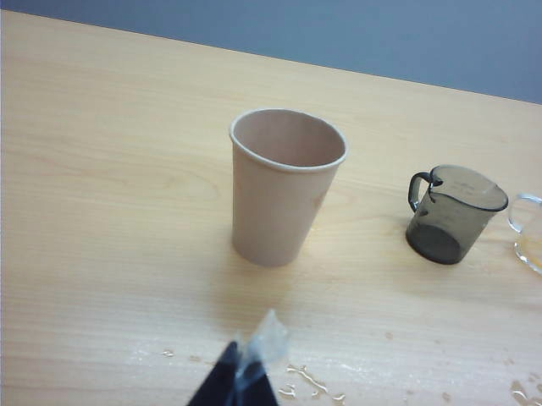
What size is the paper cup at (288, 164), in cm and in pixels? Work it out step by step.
Real span ~ 10.6 cm
Opposite edges: (287, 110), (291, 261)
Span in pixels = sqrt((291 - 287)**2 + (261 - 110)**2) = 151 px
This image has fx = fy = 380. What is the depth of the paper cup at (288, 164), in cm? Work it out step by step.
Depth = focal length * real span / span in pixels = 380 * 10.6 / 151 = 26.7 cm
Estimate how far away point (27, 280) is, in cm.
23.0
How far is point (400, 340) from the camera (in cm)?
24.5
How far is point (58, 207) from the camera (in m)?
0.282
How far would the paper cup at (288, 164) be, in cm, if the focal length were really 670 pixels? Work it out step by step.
Depth = focal length * real span / span in pixels = 670 * 10.6 / 151 = 47.0 cm
